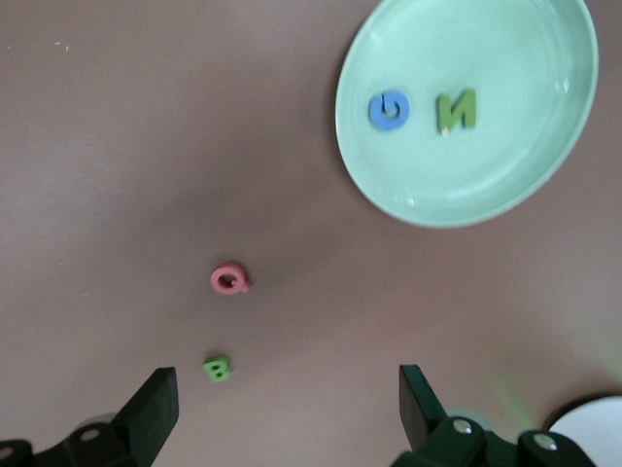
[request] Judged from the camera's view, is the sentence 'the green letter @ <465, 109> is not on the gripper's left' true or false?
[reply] true
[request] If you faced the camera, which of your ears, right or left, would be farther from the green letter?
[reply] right
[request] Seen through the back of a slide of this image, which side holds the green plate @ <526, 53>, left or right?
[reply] left
